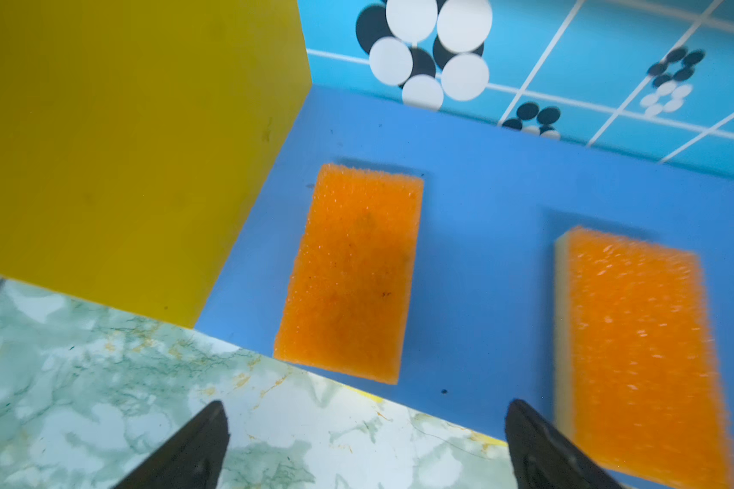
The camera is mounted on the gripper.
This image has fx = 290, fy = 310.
How long is the orange rectangular foam sponge seen at (350,285) please?
(a) 5.8 cm (b) 11.5 cm (c) 22.7 cm
b
For this image, determine the depth of the orange rectangular foam sponge seen at (350,285).
(a) 9.4 cm (b) 3.2 cm (c) 5.5 cm (d) 16.2 cm
d
How wide is the orange rectangular foam sponge seen at (350,285) where the fingers would close on it?
(a) 6.7 cm (b) 3.9 cm
a
